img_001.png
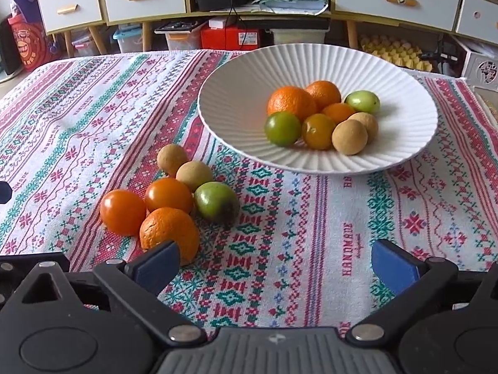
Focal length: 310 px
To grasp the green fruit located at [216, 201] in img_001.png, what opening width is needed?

Approximately 0.032 metres.

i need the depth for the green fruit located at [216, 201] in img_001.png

Approximately 0.201 metres.

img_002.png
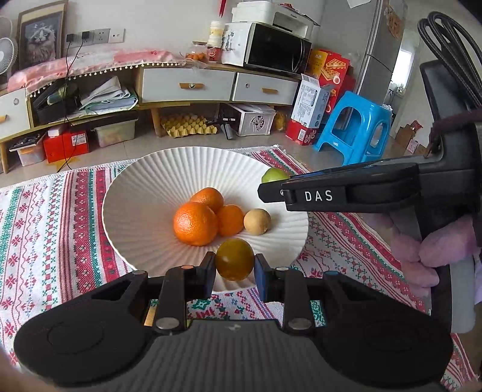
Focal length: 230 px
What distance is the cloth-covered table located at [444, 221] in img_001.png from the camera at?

Approximately 0.200 metres.

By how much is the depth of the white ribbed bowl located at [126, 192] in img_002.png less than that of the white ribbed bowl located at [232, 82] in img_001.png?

0.074 metres.

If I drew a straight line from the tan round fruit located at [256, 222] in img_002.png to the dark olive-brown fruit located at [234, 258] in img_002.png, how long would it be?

Approximately 0.079 metres.

